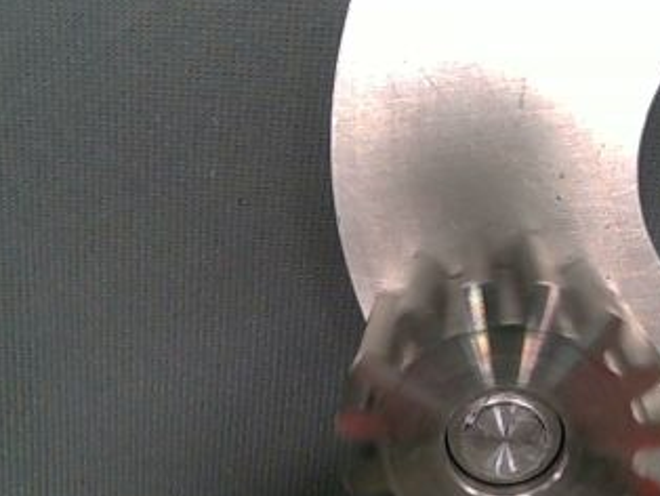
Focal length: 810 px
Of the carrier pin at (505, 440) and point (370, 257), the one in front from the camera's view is the carrier pin at (505, 440).
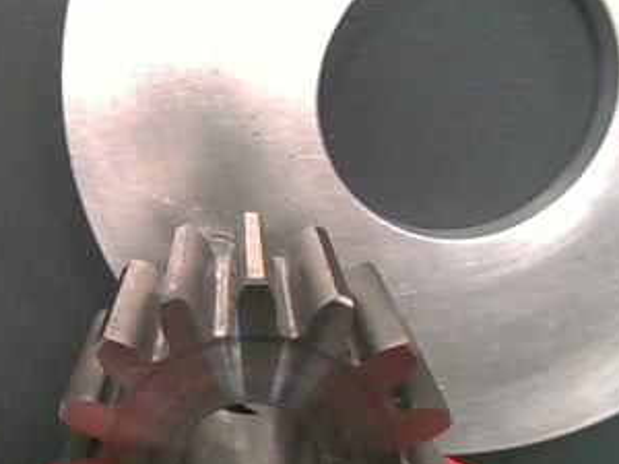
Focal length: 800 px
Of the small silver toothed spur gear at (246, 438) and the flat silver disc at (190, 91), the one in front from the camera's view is the small silver toothed spur gear.
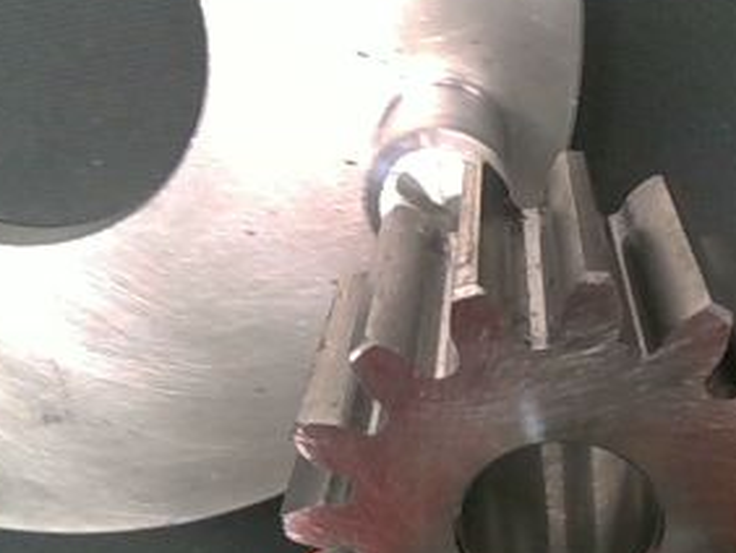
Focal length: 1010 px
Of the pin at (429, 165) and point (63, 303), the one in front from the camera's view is the pin at (429, 165).
